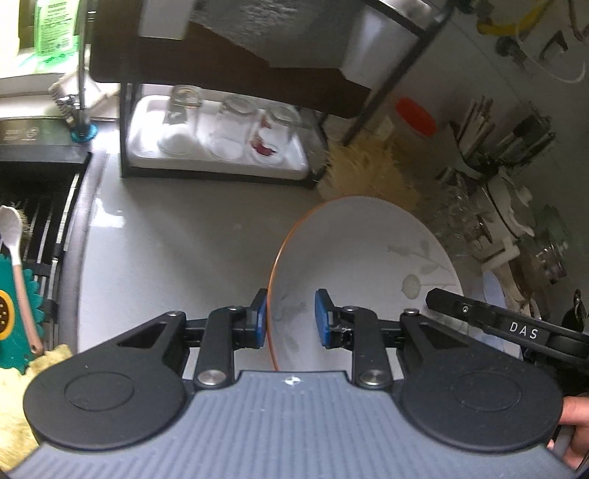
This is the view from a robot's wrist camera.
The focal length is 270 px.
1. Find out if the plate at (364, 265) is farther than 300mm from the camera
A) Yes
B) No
B)
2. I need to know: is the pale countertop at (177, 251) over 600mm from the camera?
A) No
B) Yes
A)
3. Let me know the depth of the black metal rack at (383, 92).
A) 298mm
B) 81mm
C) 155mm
A)
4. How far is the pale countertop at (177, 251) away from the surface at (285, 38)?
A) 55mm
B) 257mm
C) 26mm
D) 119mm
B)
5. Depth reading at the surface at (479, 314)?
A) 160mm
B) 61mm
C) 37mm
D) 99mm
A)
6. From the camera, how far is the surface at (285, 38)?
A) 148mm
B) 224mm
B)
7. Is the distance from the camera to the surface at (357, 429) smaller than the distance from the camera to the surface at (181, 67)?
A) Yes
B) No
A)
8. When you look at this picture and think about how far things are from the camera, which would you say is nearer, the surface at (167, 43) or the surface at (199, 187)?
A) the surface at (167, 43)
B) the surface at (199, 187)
A)
